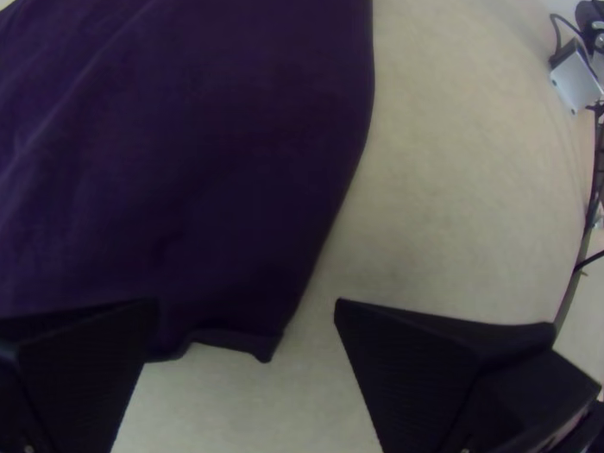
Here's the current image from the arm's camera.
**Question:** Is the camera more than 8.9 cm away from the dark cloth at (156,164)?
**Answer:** yep

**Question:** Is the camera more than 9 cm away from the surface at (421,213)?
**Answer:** yep

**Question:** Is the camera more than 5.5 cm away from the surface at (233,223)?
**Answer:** yep

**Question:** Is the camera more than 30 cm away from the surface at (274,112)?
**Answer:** nope

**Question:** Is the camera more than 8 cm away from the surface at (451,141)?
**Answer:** yep

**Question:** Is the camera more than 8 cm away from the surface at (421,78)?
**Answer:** yep

